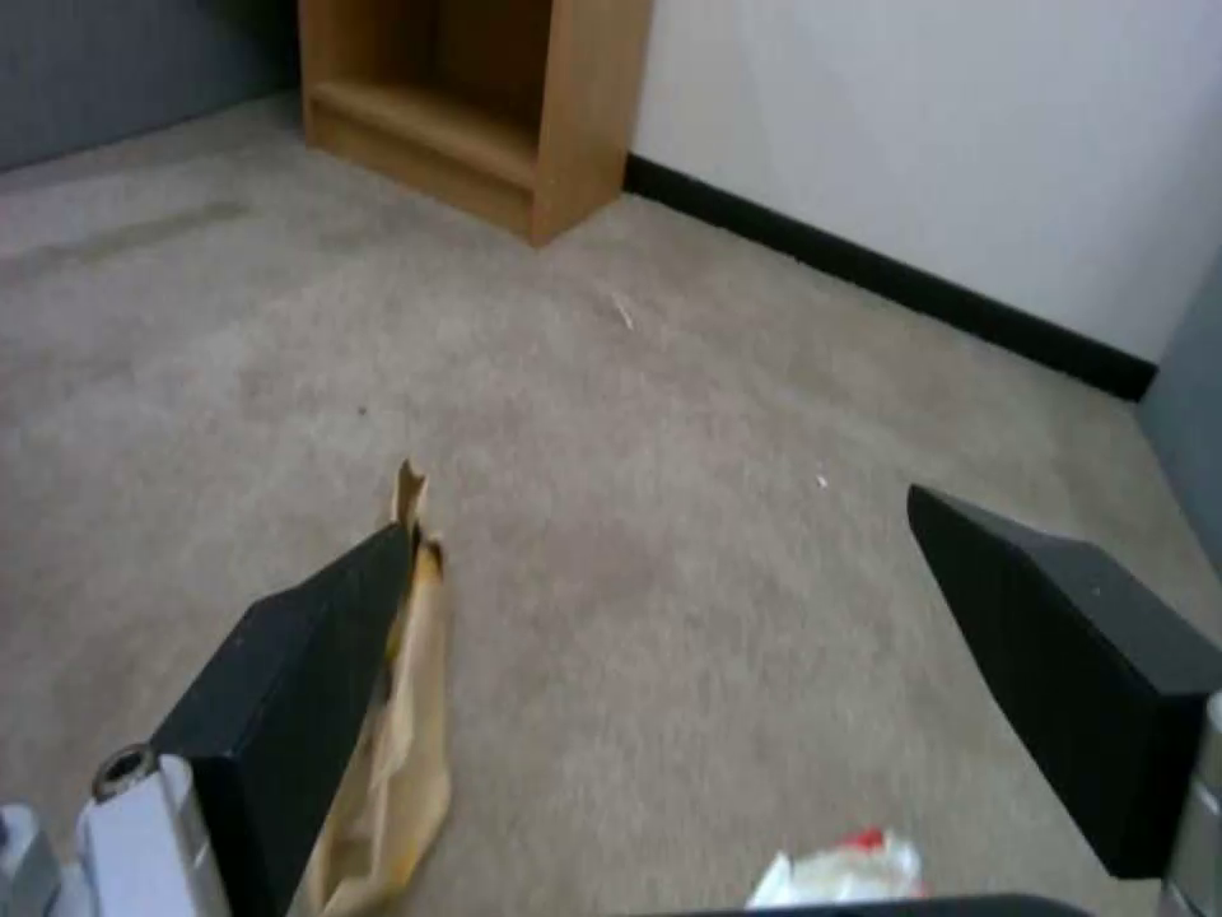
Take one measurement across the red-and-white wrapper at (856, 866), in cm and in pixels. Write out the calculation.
True size ≈ 8.2 cm
Opposite edges: (764, 872), (922, 863)
Size in the image = sqrt((922 - 764)^2 + (872 - 863)^2) = 158 px
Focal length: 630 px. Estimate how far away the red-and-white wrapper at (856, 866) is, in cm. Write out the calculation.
Depth = focal length * true size / size in the image = 630 * 8.2 / 158 = 32.7 cm
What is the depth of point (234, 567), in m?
0.387
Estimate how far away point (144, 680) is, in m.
0.325
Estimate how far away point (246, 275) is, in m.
0.626
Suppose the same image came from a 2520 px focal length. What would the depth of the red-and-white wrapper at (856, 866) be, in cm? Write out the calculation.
Depth = focal length * true size / size in the image = 2520 * 8.2 / 158 = 130.8 cm
